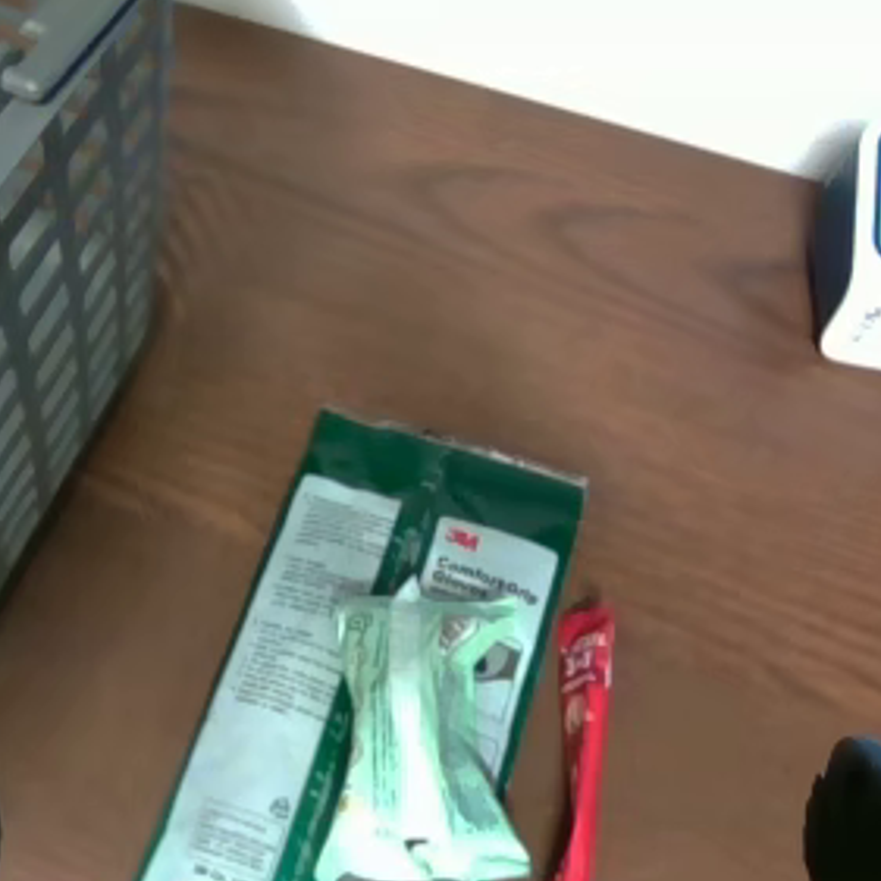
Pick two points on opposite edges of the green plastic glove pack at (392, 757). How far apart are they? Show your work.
Actual span ≈ 12.7 cm
Endpoints: (217, 686), (496, 799)
Apparent span = √((496 - 217)² + (799 - 686)²) = 301 px
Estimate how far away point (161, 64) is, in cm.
35.6
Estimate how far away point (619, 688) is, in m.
0.476
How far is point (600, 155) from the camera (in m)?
0.651
